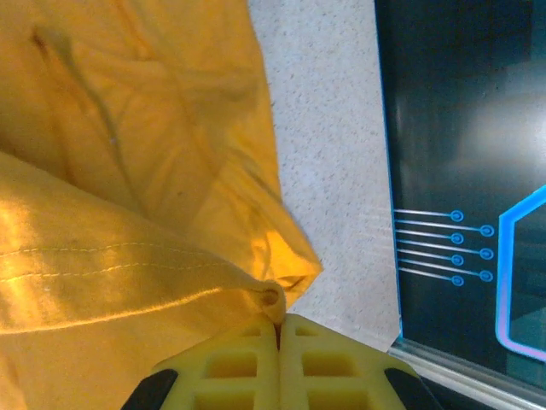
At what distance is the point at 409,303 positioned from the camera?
0.593 m

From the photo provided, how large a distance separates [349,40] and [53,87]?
329mm

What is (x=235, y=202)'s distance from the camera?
11.50 inches

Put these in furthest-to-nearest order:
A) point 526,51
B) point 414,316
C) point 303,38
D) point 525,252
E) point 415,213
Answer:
point 414,316
point 415,213
point 525,252
point 526,51
point 303,38

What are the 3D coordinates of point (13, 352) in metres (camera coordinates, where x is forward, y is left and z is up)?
(0.180, 0.142, -0.078)

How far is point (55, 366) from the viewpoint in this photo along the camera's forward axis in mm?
191

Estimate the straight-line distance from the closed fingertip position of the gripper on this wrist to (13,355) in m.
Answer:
0.174

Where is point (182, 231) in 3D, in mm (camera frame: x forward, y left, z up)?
(261, 71, -18)

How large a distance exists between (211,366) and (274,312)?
22 mm

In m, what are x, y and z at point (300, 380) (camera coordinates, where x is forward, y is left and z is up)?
(0.060, -0.005, -0.031)

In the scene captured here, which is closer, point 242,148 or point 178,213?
point 178,213

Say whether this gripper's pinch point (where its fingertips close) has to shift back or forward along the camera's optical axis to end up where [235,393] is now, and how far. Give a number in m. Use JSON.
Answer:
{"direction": "back", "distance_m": 0.035}

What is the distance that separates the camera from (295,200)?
35.8 cm

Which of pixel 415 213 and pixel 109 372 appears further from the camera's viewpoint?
pixel 415 213

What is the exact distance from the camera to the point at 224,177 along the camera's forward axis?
0.280m

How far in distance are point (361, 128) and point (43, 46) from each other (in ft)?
1.153

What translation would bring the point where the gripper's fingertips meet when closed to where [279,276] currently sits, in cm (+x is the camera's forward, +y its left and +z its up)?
(24.4, -0.4, -3.4)

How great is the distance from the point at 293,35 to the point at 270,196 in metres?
0.164

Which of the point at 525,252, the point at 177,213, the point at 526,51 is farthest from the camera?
the point at 525,252

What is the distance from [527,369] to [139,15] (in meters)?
0.651

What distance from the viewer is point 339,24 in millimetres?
383

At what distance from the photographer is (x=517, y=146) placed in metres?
0.405

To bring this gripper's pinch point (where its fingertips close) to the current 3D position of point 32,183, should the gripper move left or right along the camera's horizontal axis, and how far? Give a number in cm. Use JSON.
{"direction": "left", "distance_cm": 11.7}

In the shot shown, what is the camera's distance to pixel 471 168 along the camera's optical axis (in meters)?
0.449

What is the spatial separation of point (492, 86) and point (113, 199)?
436 mm

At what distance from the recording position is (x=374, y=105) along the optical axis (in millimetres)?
455

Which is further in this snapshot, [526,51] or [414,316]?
[414,316]
